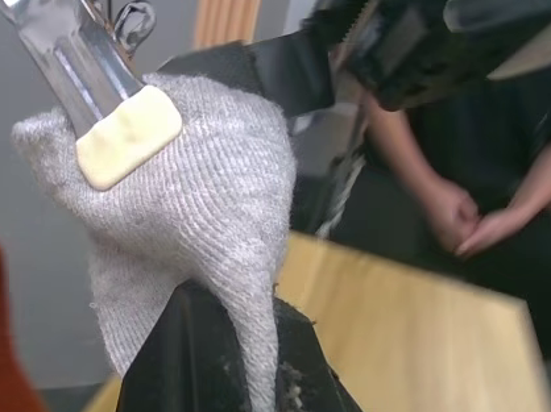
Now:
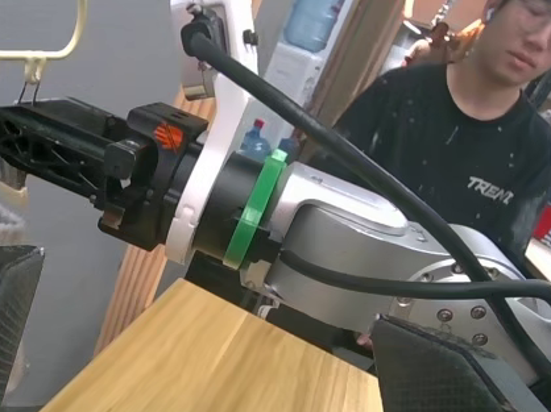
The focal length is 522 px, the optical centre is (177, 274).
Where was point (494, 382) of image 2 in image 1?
on the gripper
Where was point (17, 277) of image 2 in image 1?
on the gripper
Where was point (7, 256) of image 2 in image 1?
on the gripper
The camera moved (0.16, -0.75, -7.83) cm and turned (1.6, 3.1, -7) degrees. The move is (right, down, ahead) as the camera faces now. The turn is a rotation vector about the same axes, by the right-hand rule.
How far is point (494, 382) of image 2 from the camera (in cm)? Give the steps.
Same point in image 1: it moves with the camera, so can't triangulate
Estimated depth ~ 7.1 cm
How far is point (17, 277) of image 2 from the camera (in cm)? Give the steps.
Same point in image 1: it moves with the camera, so can't triangulate
Estimated depth ~ 8.3 cm
